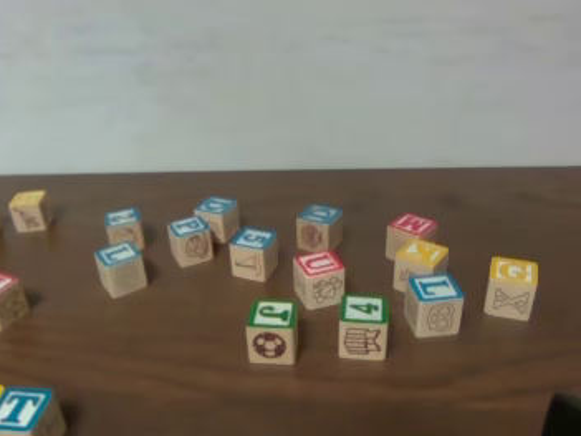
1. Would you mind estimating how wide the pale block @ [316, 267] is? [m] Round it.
0.04 meters
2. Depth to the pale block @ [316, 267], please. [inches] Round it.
15 inches
